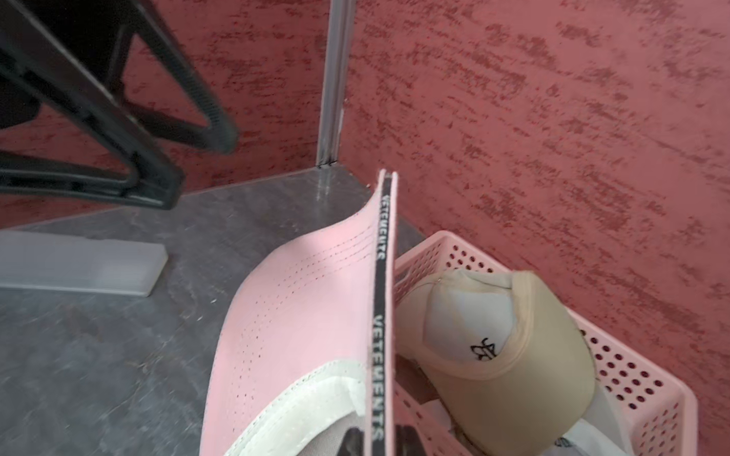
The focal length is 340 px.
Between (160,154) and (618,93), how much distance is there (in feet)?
1.518

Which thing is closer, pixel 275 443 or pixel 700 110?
pixel 275 443

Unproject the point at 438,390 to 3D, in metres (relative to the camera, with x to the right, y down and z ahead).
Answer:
(0.078, 0.161, 0.352)

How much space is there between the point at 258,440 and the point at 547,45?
1.633ft

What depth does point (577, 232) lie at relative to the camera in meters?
0.458

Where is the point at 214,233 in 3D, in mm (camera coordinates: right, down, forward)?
(-234, 9, 548)

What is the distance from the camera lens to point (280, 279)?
0.209 m

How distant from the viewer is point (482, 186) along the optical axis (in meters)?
0.557

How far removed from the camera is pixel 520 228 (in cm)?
52.2

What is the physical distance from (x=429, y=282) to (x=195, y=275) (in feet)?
1.047

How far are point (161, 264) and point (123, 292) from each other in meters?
0.055

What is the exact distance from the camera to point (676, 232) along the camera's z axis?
0.375 m

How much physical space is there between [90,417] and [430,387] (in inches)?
13.34

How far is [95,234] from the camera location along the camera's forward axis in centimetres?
49.7

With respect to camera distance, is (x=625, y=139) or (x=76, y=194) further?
(x=625, y=139)

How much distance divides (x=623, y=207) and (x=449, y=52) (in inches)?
12.74

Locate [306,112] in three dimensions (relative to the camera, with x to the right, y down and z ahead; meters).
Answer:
(-0.126, -0.232, 0.774)

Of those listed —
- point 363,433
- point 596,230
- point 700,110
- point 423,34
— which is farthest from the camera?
point 423,34

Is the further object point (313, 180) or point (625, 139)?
point (313, 180)

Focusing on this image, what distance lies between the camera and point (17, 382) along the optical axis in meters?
0.334

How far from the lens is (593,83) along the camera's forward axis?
0.407 meters

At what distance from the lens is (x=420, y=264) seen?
489mm

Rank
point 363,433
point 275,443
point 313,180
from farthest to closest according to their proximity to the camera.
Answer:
point 313,180 > point 275,443 > point 363,433
